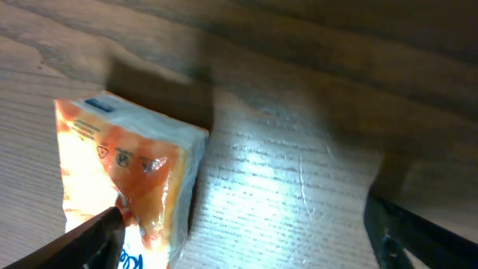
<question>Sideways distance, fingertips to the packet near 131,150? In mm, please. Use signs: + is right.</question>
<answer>-34</answer>
